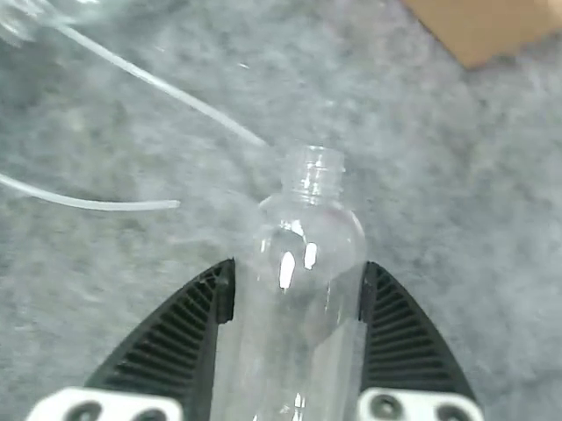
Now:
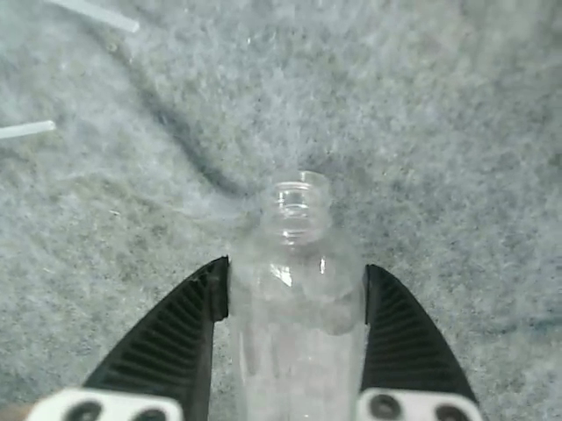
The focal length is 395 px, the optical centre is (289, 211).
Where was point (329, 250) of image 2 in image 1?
hidden
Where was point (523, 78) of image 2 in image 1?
[506, 190]
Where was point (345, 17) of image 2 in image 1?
[394, 146]
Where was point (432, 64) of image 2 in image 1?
[449, 178]
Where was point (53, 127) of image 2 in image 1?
[178, 205]
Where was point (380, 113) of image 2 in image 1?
[417, 208]
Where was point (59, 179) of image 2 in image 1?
[171, 246]
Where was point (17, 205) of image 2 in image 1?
[126, 268]
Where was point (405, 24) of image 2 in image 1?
[431, 152]
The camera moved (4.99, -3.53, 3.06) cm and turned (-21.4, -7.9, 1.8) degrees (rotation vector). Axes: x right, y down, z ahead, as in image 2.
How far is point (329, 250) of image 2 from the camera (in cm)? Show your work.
Same point in image 1: hidden, so can't triangulate
Estimated depth ≈ 13.2 cm
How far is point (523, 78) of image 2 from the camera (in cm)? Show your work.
Same point in image 1: (506, 190)
Lens distortion: small
With the camera's turn undone = (506, 190) rotated by (21.4, 7.9, -1.8) degrees = (609, 11)
Parallax in x = 609 − 523 = 86 px
Pixels from centre = 609 − 289 = 320 px
Depth = (focal length × move right − pixels from centre × move ahead) / parallax = (395 × 4.99 − 320 × 3.06) / 86 = (1971.05 − 979.2) / 86 = 991.85 / 86 = 11.5 cm
